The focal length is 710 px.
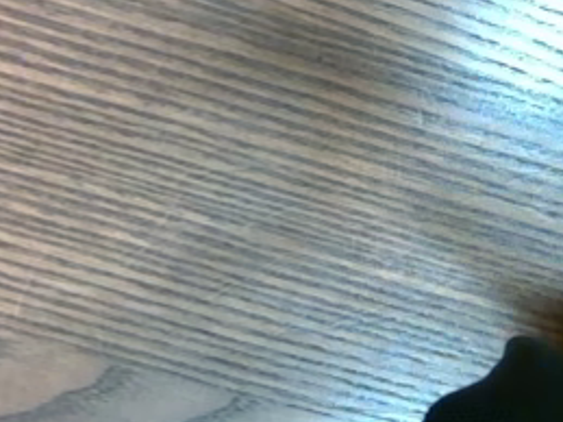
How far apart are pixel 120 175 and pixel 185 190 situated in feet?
0.050

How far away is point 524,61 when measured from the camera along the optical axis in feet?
0.509

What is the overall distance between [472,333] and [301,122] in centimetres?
6.5

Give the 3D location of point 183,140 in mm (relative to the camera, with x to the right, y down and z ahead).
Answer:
(-21, -16, 172)

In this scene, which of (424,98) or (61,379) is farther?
(61,379)

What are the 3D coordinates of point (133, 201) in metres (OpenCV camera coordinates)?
(-0.033, -0.002, 0.176)

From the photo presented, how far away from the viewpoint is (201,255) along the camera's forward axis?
176 millimetres

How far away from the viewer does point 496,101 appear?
0.517ft

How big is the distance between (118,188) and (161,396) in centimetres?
5.2

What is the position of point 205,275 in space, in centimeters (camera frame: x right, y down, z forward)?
(-1.7, 1.5, 17.6)

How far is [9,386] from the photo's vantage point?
190 millimetres

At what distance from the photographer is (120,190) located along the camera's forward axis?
6.95 inches

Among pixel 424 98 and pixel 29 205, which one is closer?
pixel 424 98

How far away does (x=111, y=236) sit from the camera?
0.586ft

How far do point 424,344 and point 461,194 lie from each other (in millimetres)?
38

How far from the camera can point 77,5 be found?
0.171m

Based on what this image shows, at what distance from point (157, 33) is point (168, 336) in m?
0.071

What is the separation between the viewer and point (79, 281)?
0.182m

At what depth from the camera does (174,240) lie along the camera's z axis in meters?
0.176
